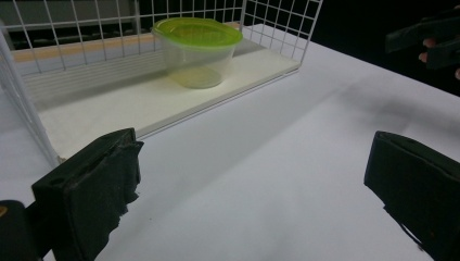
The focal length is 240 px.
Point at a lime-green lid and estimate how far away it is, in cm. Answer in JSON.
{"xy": [203, 33], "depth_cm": 31.3}
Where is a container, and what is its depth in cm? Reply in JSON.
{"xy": [187, 54], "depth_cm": 26.3}
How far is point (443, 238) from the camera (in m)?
0.063
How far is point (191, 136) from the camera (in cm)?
24.9
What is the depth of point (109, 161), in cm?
6.8
